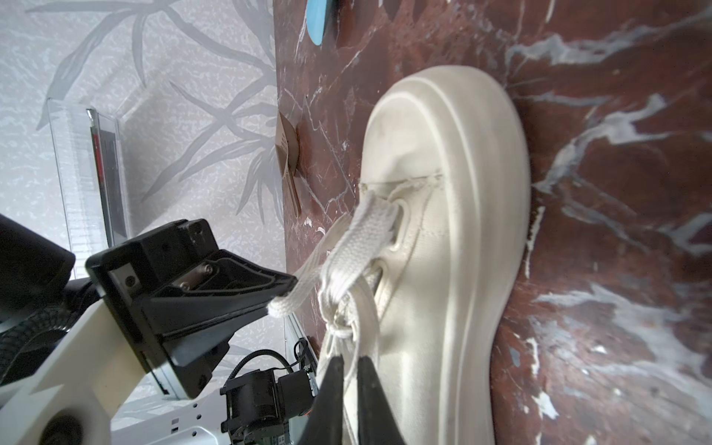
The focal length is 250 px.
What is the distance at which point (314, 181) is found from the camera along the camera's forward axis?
1.290 feet

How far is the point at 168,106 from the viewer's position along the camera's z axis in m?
0.560

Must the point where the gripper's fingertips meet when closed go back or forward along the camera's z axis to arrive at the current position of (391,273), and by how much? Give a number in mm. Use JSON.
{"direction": "forward", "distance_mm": 26}

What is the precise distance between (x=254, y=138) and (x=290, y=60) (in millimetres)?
240

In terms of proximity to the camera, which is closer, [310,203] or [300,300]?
[300,300]

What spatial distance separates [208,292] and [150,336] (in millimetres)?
40

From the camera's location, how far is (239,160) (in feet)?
2.093

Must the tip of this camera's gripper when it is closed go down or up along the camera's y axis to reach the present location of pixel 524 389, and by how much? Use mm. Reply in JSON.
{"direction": "down", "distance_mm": 26}

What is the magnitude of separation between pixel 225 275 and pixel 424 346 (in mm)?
143

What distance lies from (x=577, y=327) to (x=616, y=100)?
0.266 ft

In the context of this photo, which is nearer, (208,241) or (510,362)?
(510,362)

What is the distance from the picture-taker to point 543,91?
0.106m

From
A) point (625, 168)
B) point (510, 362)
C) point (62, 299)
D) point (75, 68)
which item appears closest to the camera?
point (625, 168)

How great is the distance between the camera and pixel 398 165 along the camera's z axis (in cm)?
11.6

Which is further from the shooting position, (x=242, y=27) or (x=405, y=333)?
(x=242, y=27)

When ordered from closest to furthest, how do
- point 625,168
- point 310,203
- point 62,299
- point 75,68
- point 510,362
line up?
point 625,168, point 510,362, point 62,299, point 310,203, point 75,68

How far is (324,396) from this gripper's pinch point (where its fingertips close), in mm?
23

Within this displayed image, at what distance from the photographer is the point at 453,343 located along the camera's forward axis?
0.112 metres

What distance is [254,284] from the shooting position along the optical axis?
0.574 ft

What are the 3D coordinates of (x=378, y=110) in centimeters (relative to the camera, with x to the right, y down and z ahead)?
(1.6, -5.6, 13.1)

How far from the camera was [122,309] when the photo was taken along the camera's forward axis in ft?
0.485

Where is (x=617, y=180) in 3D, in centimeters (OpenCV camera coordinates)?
(9.5, -1.5, 8.8)

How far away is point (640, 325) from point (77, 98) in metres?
0.803

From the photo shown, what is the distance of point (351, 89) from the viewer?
258 millimetres

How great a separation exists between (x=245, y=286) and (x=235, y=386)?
30.4cm

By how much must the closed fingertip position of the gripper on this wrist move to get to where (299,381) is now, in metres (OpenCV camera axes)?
(-0.081, 0.203, 0.341)

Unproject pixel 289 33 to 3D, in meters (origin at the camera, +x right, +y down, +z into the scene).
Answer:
(-0.102, -0.320, 0.449)
